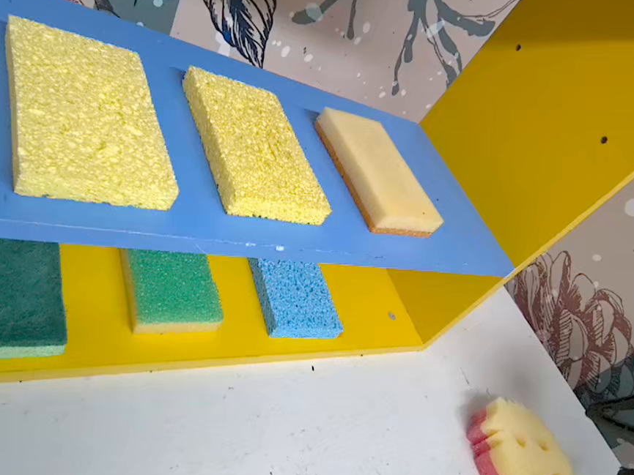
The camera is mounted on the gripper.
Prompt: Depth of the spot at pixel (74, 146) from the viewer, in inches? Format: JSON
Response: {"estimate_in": 9}

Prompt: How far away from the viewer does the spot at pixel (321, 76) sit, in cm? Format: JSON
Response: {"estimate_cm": 72}

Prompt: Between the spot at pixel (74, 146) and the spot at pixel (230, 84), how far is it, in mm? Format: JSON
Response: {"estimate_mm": 150}

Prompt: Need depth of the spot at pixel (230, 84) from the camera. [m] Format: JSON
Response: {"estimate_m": 0.36}

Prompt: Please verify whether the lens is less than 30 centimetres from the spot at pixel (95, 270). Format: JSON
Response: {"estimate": false}

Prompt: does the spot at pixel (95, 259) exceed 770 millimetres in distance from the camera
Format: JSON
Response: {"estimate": false}

